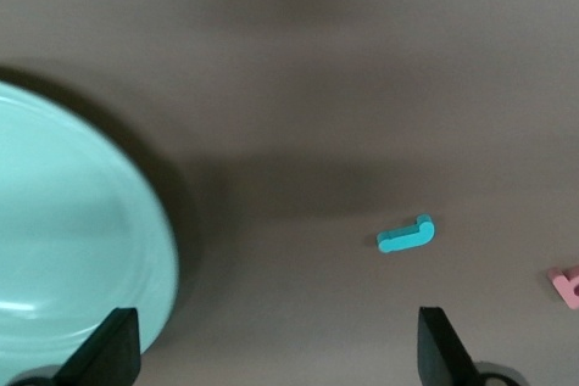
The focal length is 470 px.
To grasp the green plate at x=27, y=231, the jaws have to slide left.
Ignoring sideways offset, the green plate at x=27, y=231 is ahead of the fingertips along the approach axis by 8.9 cm.
